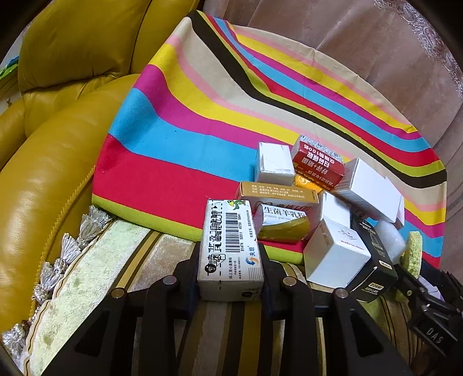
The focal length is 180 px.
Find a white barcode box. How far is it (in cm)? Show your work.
Pixel: (228, 246)
Opposite edges: (200, 250), (259, 251)
Span in pixels = √((259 - 200)² + (251 - 250)²) = 59 px
Real span ≈ 3.3 cm
Depth = focal length · real span / span in pixels = 180 · 3.3 / 59 = 10.1 cm
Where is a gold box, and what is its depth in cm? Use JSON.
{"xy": [277, 193], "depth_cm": 15.2}
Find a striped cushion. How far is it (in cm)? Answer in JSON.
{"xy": [116, 265], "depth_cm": 10.3}
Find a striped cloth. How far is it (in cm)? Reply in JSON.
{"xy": [174, 150], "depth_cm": 19.5}
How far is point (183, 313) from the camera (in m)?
0.06
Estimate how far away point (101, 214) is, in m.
0.15
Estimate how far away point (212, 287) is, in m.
0.09
